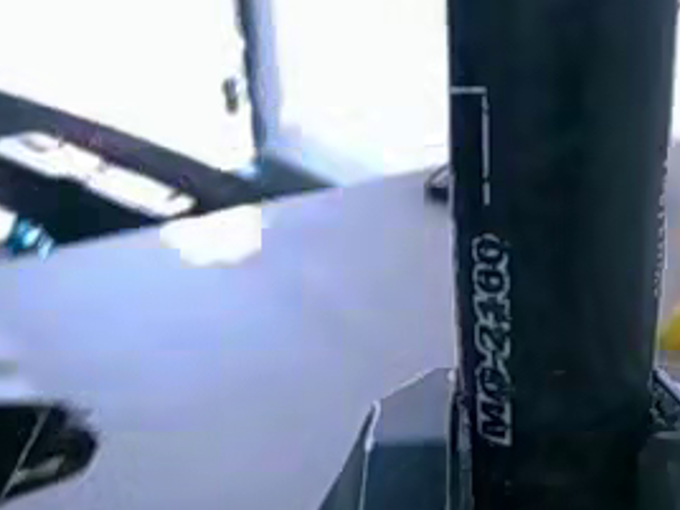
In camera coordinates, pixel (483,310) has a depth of 7.9 centimeters.
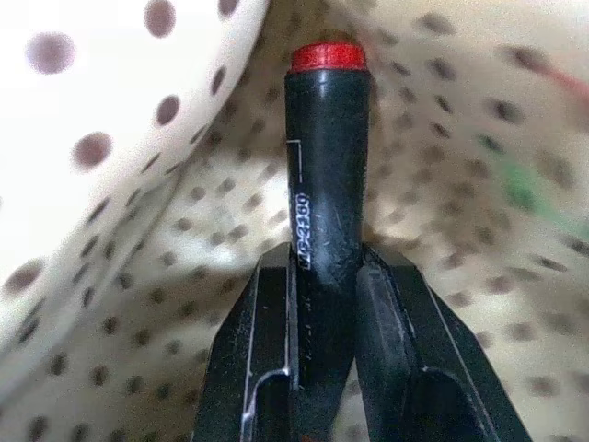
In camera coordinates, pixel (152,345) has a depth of 10.4 centimeters.
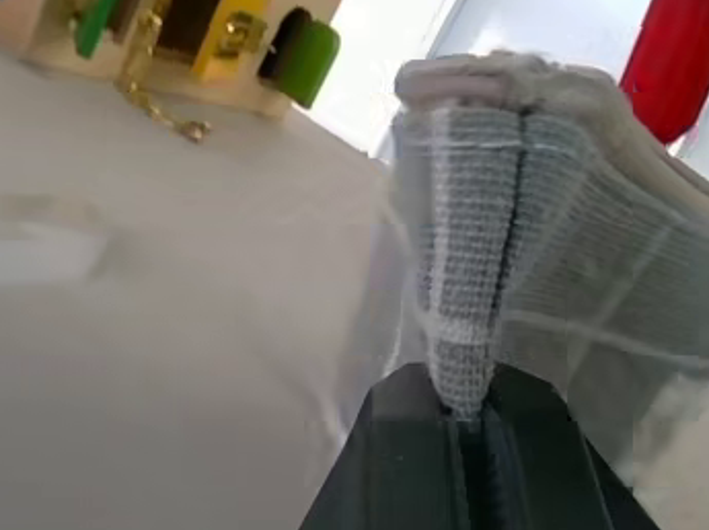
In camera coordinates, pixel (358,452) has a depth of 7.0 centimeters.
